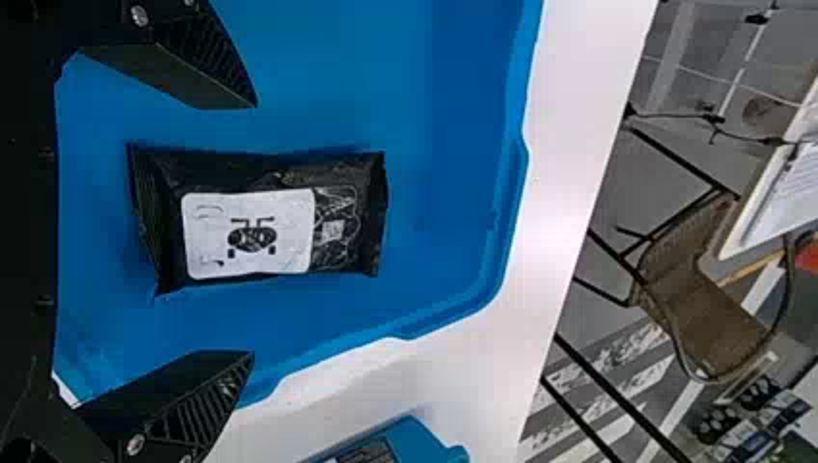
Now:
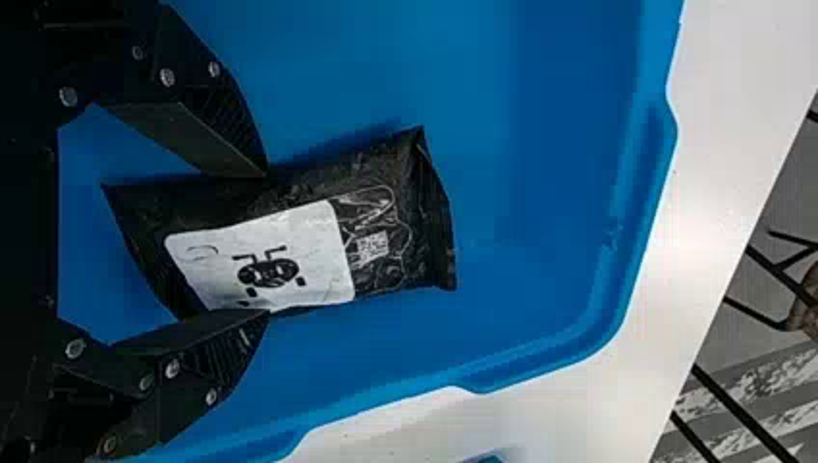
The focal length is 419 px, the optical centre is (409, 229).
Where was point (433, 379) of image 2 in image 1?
[374, 331]
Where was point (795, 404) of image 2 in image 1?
[639, 369]
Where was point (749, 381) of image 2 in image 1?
[607, 354]
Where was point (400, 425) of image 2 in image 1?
[334, 391]
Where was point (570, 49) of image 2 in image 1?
[464, 101]
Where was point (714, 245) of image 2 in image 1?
[564, 234]
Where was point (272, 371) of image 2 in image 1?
[248, 337]
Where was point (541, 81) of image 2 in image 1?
[445, 119]
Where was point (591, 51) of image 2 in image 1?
[477, 105]
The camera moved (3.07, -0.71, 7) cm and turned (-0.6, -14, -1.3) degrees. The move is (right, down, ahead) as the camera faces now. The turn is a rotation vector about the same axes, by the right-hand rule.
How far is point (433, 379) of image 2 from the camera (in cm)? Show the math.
Same point in image 1: (374, 331)
Lens distortion: small
With the camera's turn undone = (374, 331) rotated by (0.6, 14, 1.3) degrees = (475, 328)
Disparity in y = 328 - 379 = -51 px
Pixels from centre = 328 - 229 = 99 px
Depth = (focal length · move down - pixels from centre · move ahead) / disparity = (419 · (-0.71) - 99 · 7) / (-51) = (-297.49 - 693) / (-51) = -990.49 / (-51) = 19.4 cm
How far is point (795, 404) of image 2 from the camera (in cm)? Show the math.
Same point in image 1: (639, 369)
Lens distortion: small
With the camera's turn undone = (639, 369) rotated by (0.6, 14, 1.3) degrees = (791, 398)
Disparity in y = 398 - 404 = -6 px, too small to triangulate
Depth ≈ 282.9 cm
